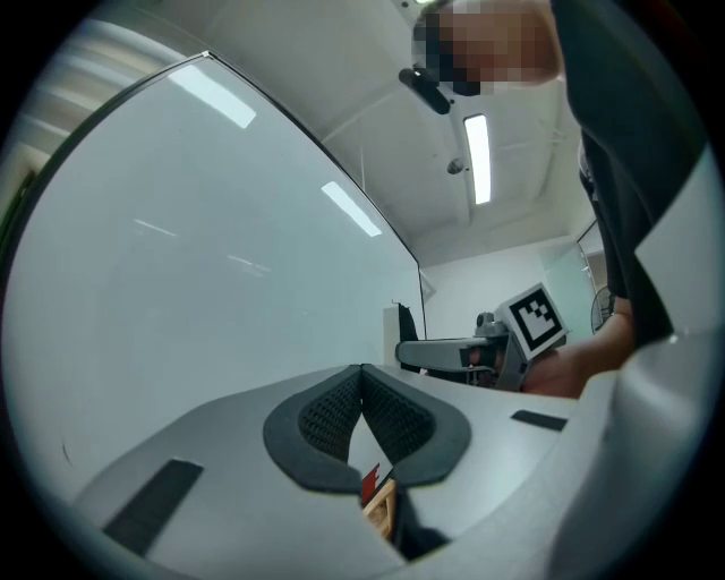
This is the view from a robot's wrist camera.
The distance between the camera and the board at (205, 250) comes out to 14.4 cm.
The distance from the camera to point (374, 276) is 48.3 cm.
From the lens, point (378, 264) is about 52.6 cm away.
Measured in 3D, the distance from the board at (205, 250) to point (209, 331) is 8.6 cm.
Ranking point (209, 331) and point (432, 330) by depth, the farther comes out as point (432, 330).
